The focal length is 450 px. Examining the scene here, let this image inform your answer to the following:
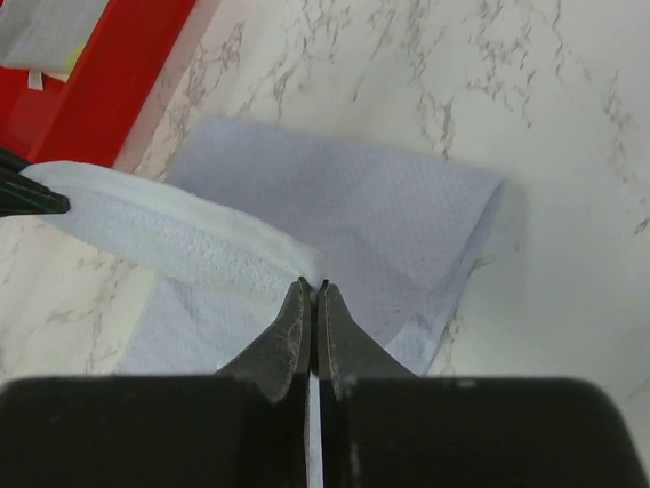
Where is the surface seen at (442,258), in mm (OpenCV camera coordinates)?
(73, 9, 278)

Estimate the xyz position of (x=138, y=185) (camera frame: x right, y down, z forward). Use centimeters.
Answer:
(-8.8, -2.7, 20.9)

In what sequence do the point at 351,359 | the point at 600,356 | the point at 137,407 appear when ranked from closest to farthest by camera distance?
1. the point at 137,407
2. the point at 351,359
3. the point at 600,356

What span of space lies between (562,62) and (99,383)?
0.316m

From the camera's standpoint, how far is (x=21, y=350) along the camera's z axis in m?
0.443

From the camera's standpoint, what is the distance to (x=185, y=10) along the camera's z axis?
44.5cm

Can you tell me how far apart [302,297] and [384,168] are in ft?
0.653

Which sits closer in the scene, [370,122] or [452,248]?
[452,248]

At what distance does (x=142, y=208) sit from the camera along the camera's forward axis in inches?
8.38

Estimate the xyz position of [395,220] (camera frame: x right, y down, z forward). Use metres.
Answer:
(0.047, -0.016, 0.298)

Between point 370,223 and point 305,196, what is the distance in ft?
0.191

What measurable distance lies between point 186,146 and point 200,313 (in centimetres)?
15.6

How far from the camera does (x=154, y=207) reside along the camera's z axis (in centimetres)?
20.6

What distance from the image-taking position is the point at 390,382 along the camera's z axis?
34 millimetres

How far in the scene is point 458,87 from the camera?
0.301m

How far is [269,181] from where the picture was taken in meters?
0.354

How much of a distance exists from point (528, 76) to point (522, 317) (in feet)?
0.500

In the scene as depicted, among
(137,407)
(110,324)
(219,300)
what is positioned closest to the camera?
(137,407)

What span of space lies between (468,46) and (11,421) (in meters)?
0.334

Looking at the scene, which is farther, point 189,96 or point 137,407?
point 189,96

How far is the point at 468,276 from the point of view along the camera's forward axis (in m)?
0.269

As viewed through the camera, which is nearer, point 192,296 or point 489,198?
point 489,198

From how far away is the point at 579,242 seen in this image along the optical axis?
247 mm
